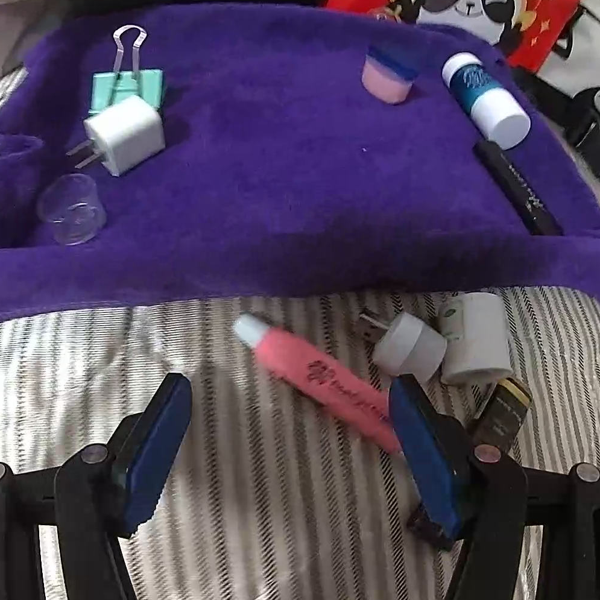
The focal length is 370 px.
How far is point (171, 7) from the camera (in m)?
0.194
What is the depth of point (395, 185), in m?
0.181
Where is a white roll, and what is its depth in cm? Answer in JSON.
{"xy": [472, 322], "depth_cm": 12.8}
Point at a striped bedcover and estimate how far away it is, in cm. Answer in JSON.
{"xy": [274, 540], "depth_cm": 10.6}
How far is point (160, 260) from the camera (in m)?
0.112
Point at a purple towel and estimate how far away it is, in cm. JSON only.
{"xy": [284, 183], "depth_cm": 17.1}
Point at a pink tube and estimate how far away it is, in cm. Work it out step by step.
Position in the image: (281, 351)
Edge pixels: (310, 397), (335, 360)
Size in pixels = √((335 − 310)² + (397 − 360)²) = 45 px
True size ≈ 1.6 cm
Distance = focal length × true size / size in pixels = 370 × 1.6 / 45 = 13.2 cm
